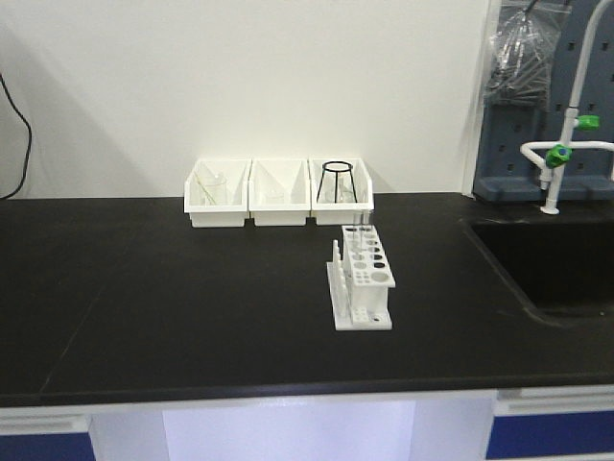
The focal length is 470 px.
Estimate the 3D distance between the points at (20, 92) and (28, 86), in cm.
3.0
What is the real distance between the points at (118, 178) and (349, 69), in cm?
71.7
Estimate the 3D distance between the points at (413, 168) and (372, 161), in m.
0.121
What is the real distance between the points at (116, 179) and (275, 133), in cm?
47.8
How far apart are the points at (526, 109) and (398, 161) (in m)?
0.362
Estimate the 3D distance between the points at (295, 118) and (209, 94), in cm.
23.7
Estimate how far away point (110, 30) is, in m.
1.192
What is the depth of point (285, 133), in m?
1.314
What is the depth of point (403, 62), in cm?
124.9
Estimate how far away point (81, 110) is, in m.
1.273
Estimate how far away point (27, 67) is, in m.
1.214
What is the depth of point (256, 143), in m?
1.321
